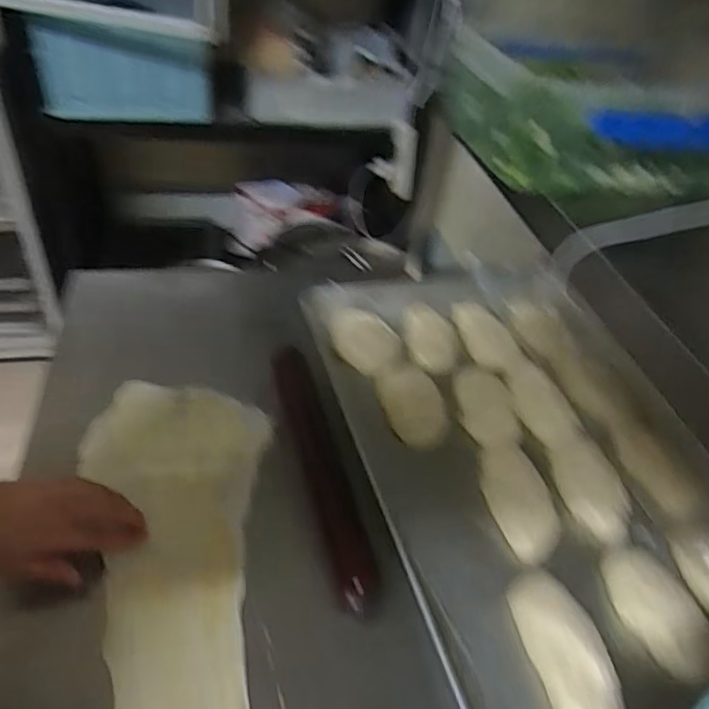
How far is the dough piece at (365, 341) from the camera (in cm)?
77.1
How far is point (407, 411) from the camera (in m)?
0.68
